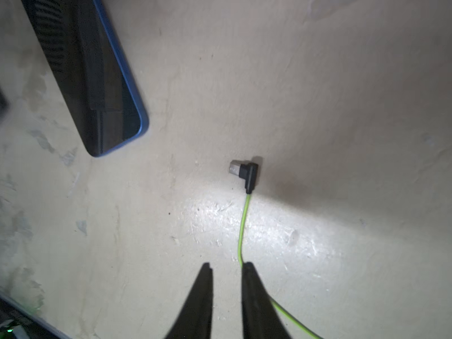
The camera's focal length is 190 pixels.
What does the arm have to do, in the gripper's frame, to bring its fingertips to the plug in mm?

Your fingertips get to the plug if you move the hand 11mm right, 25mm up and 56mm forward.

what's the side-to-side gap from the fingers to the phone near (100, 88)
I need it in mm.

Lining my fingers up with the phone takes a sideways move of 108mm left.

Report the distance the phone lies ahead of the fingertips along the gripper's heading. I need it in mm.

The axial distance from the jaws to the phone is 108mm.

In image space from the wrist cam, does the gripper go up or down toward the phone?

For the jaws to point directly at the phone, the camera frame direction is up.

